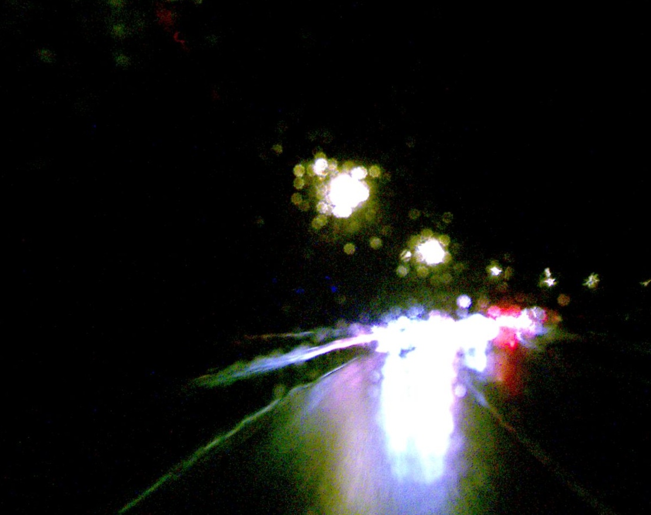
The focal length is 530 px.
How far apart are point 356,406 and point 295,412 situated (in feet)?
3.90

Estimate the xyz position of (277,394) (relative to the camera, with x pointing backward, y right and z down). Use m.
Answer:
(-11.28, -1.04, 2.91)

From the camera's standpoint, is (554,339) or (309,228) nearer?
(554,339)

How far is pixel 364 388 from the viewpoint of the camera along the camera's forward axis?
40.0 ft

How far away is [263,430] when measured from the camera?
8052mm

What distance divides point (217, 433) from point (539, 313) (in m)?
69.7

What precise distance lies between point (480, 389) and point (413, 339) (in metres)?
12.4

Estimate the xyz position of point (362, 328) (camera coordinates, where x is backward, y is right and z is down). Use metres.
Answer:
(-38.86, 2.70, 5.15)

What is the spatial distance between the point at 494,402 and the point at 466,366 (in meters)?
6.99

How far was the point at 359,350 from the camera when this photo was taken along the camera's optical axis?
958 inches

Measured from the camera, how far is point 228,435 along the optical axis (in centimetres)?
762

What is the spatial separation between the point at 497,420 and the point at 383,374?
7417 mm

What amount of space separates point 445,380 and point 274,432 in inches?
257

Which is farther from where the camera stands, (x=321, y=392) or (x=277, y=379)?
(x=277, y=379)

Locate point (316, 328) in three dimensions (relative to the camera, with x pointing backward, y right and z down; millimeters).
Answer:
(-29820, -528, 3943)

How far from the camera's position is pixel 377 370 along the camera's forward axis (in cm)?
1646

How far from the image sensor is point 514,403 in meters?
9.42

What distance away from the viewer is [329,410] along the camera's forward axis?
31.5ft

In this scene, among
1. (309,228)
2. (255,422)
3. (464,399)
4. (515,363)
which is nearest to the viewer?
(255,422)

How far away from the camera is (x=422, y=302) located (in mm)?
23910

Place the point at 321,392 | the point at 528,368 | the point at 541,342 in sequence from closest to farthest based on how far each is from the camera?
the point at 321,392, the point at 528,368, the point at 541,342

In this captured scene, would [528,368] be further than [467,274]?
Yes

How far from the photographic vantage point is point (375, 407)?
9.87 meters
